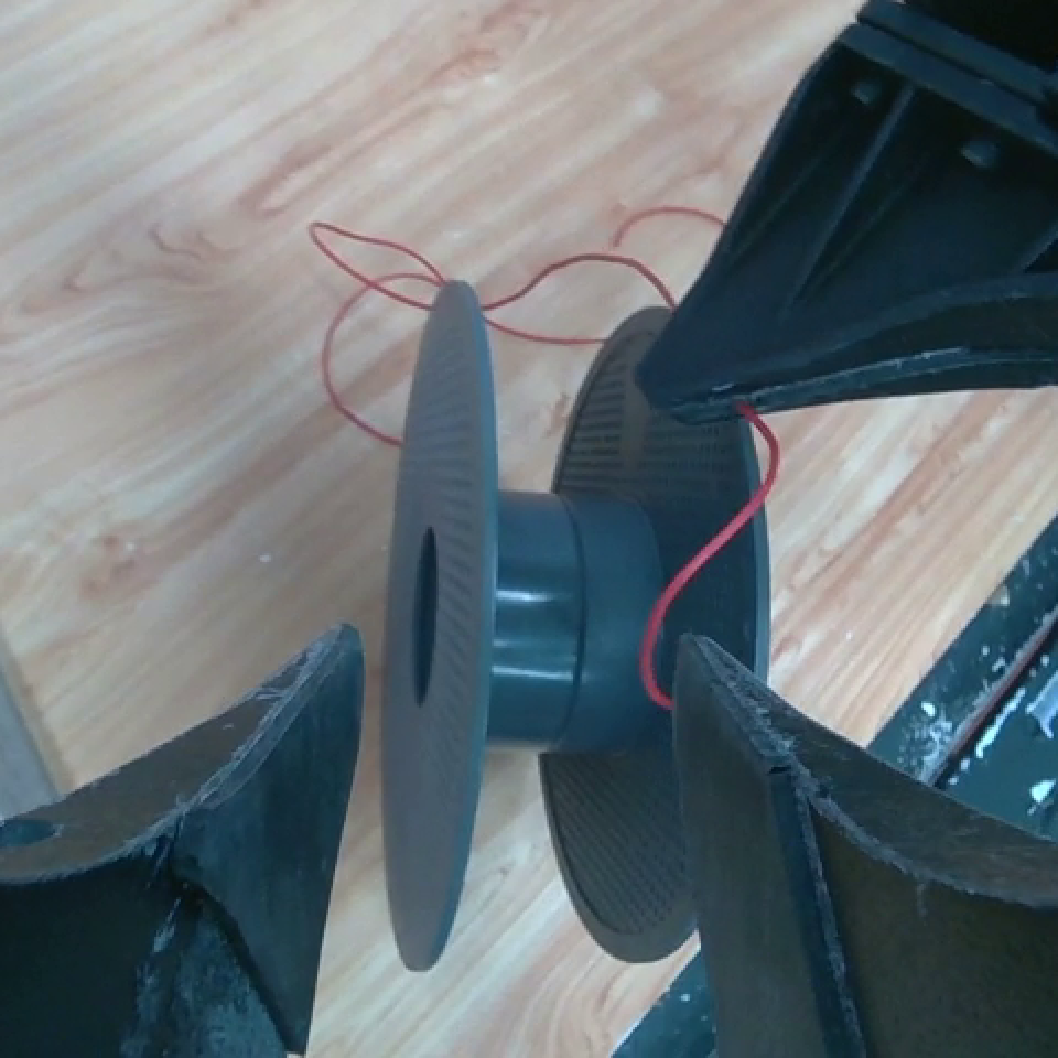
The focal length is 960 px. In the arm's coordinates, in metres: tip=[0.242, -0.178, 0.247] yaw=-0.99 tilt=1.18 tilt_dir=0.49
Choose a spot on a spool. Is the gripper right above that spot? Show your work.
Spool: pixel (530, 571)
Spot straight below the gripper: (464, 687)
Error right in the image ≈ 0.020 m
Error up in the image ≈ 0.032 m
Image right, in the arm's axes = (cos(yaw), sin(yaw)) = (cos(-0.99), sin(-0.99)) = (0.549, -0.836)
Image up, in the arm's axes = (-sin(yaw), cos(yaw)) = (0.836, 0.549)
Move = error right × image right + error up × image up = 0.020 × (0.549, -0.836) + 0.032 × (0.836, 0.549) = (0.038, 0.001) m
Target = tip + move = (0.242, -0.178) + (0.038, 0.001) = (0.280, -0.177) m
Distance to move = √(0.038² + 0.001²) = 0.038 m
Lined up (within 0.02 m)? 0.038 ≥ 0.02, so no
